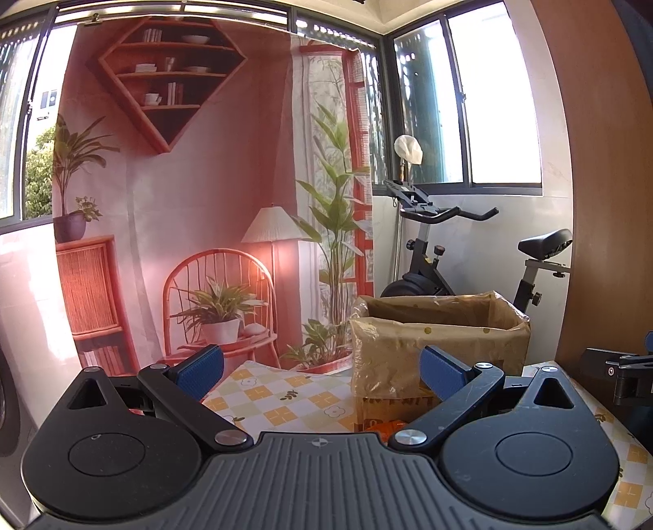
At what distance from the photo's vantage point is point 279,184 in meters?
1.053

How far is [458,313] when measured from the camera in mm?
588

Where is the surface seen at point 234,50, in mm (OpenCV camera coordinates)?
(-304, -811, 852)

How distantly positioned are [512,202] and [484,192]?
230 mm

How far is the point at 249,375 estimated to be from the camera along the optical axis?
0.754 meters

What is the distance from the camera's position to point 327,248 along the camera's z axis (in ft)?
3.992

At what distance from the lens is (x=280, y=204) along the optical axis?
1.070m

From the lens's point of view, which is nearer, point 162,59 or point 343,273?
point 162,59

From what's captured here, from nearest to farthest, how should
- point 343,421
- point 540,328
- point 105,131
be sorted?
point 343,421 → point 105,131 → point 540,328

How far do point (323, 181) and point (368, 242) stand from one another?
0.348m

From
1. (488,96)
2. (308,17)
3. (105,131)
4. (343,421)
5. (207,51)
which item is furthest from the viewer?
(308,17)

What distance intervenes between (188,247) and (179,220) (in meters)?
0.090

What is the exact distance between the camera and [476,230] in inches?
55.93

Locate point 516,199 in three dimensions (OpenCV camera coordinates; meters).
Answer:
(0.929, -0.358, 1.185)

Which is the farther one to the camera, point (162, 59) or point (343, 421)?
point (162, 59)

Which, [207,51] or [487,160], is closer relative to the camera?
[207,51]

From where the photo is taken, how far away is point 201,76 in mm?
814

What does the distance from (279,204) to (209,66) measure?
57.9 cm

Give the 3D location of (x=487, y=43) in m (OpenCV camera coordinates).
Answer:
(0.966, -1.328, 1.154)

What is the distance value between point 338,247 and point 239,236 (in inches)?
16.87

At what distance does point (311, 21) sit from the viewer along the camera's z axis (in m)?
1.463

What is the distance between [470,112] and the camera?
142.9cm

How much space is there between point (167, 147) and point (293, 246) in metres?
0.574
